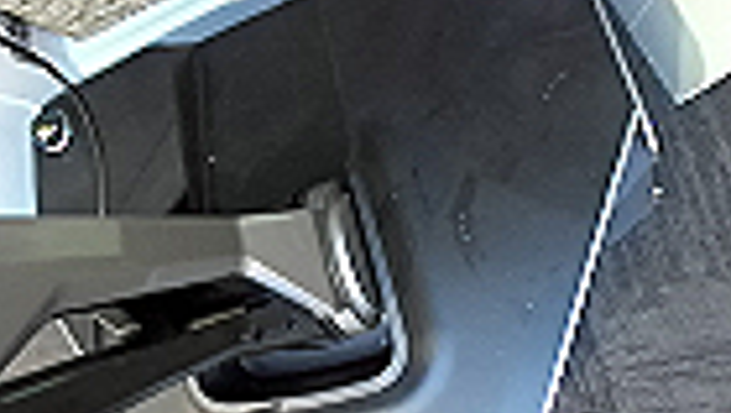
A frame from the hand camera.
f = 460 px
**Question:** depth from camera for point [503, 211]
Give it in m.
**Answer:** 0.378

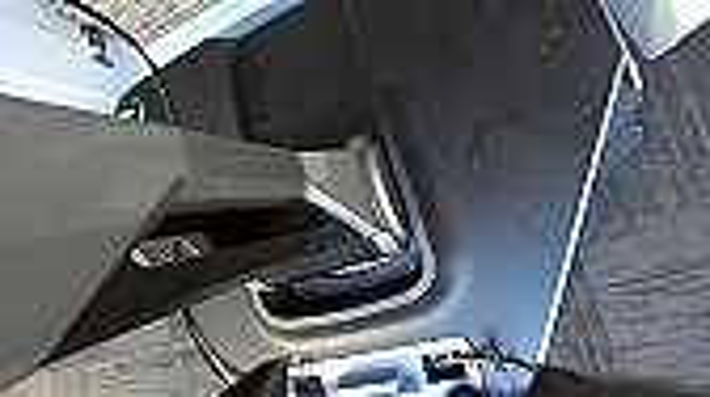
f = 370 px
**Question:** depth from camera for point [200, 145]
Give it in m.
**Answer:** 0.167

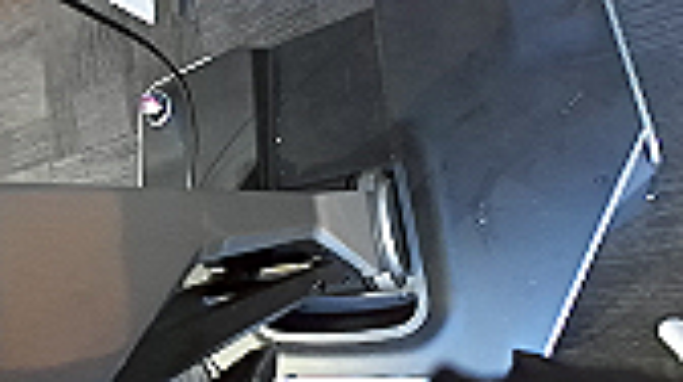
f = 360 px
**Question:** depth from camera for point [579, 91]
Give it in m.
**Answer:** 0.346

